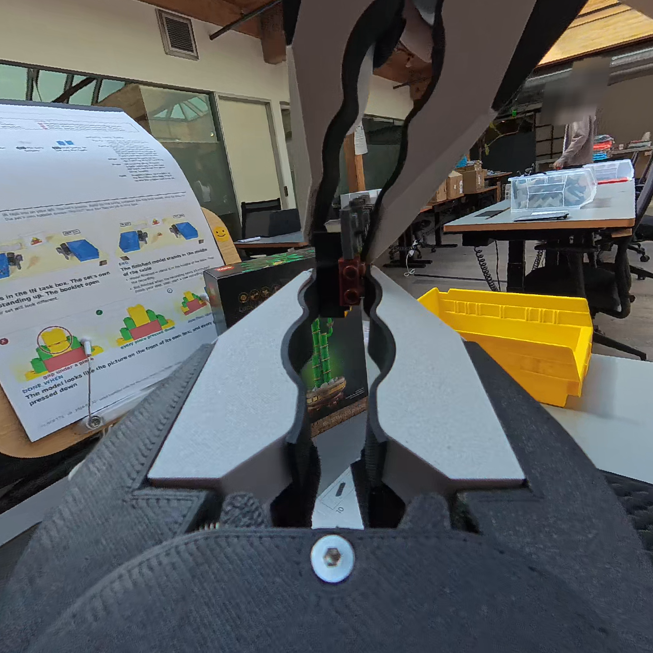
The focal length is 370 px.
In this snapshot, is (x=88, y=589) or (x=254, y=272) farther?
(x=254, y=272)

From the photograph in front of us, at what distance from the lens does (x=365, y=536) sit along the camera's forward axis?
2.14 inches

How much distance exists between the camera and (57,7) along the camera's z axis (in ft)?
10.516

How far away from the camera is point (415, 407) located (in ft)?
0.253

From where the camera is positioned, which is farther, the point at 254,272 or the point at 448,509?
the point at 254,272

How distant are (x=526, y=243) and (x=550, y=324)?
428.4 cm

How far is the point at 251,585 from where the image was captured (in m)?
0.051

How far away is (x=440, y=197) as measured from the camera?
166.55 inches

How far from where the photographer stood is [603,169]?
313.1cm

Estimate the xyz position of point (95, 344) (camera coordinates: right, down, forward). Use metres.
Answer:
(-0.260, 0.018, 0.431)

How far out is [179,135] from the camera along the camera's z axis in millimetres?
4299

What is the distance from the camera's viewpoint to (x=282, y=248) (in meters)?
2.789

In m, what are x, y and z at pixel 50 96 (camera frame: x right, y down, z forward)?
(-2.630, -2.229, 3.514)

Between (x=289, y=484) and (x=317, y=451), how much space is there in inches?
18.06

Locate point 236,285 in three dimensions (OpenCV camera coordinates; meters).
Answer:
(-0.100, -0.050, 0.422)

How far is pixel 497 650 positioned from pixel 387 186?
11.5 centimetres

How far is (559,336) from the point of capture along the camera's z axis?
25.73 inches

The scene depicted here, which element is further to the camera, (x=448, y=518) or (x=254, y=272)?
(x=254, y=272)

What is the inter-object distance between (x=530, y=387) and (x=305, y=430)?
0.554 m

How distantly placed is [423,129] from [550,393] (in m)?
0.531

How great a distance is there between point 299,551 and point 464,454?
0.110 feet
